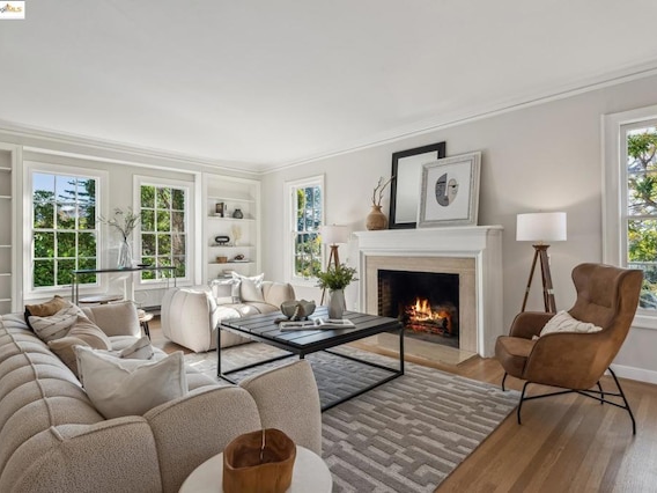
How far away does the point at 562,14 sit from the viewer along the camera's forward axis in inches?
92.2

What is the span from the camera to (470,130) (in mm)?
4034

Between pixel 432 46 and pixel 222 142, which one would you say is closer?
pixel 432 46

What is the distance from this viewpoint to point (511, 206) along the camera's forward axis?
3.71m

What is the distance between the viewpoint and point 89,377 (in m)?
1.30

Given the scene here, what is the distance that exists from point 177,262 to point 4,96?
302 cm

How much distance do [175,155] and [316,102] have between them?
295 cm

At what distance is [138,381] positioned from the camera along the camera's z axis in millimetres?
1193

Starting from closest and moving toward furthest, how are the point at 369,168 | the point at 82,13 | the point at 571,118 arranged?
the point at 82,13
the point at 571,118
the point at 369,168

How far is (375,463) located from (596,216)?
2.84 metres

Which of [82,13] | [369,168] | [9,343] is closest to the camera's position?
[9,343]

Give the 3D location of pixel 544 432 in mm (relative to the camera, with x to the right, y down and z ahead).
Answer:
(1323, 1137, 2204)

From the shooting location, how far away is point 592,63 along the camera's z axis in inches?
116

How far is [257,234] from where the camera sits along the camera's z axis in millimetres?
6822

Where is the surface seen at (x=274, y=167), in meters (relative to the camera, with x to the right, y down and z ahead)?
(-0.94, -1.40, 6.48)

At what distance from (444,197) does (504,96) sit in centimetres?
116

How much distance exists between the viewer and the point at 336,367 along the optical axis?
341 cm

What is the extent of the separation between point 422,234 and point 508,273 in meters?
0.98

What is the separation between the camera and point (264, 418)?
1.27 m

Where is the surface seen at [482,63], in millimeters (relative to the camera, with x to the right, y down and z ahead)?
(1271, -1506, 2969)

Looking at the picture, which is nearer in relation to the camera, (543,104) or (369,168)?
(543,104)

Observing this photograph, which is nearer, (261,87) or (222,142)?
(261,87)

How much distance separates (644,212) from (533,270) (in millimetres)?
987
